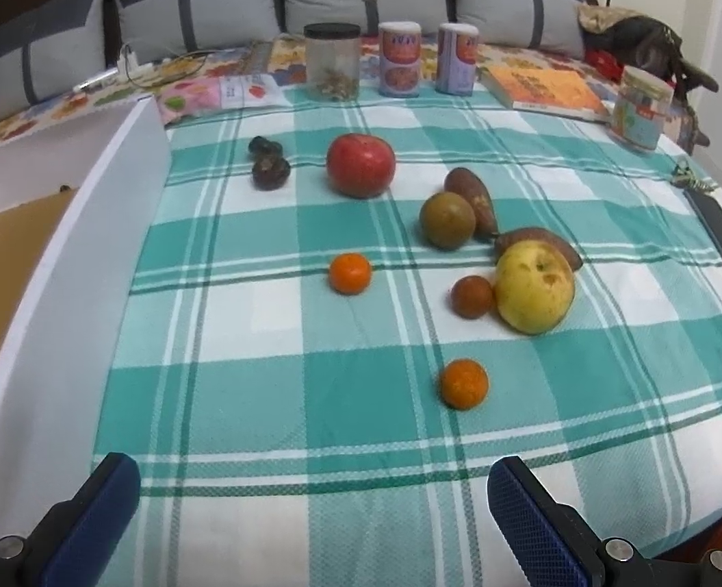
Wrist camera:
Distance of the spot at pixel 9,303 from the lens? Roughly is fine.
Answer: Approx. 32 centimetres.
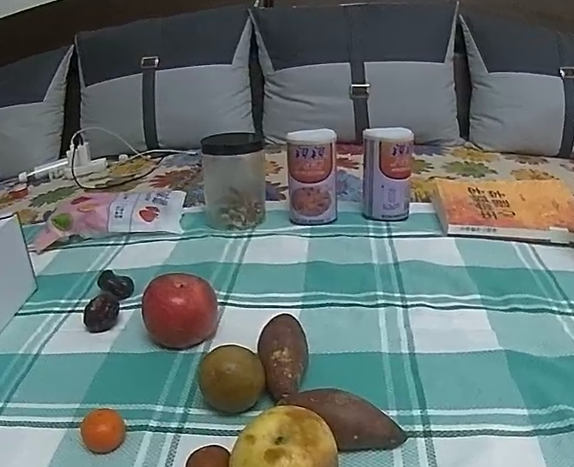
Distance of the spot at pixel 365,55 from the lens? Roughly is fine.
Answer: Approx. 141 centimetres.
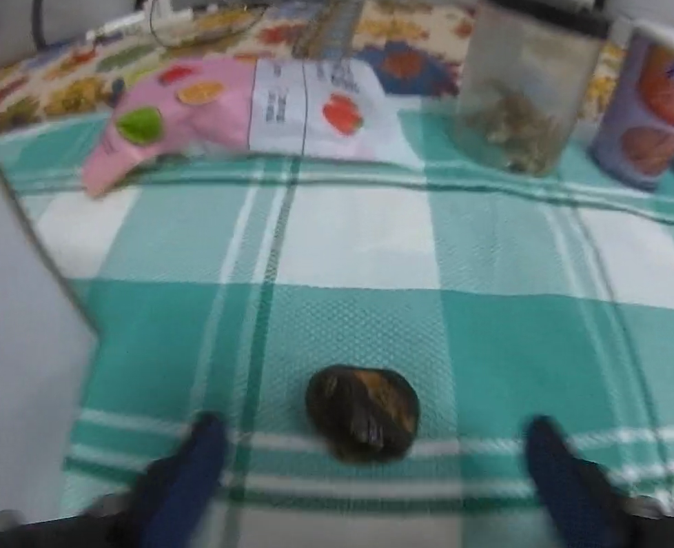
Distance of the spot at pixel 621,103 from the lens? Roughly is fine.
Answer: Approx. 23 centimetres.
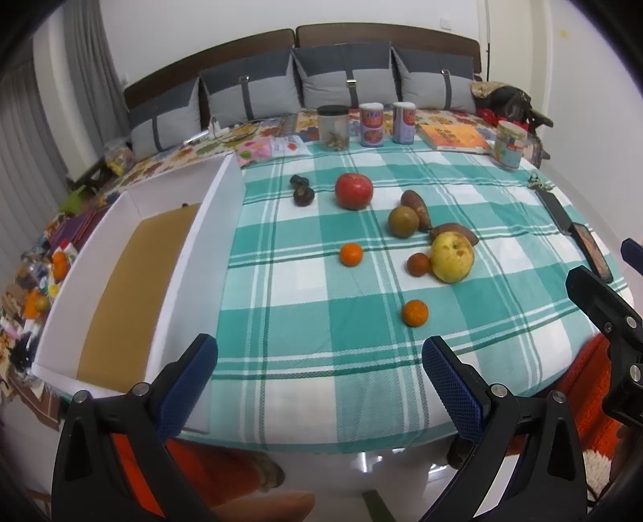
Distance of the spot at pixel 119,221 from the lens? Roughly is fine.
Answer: Approx. 43 centimetres.
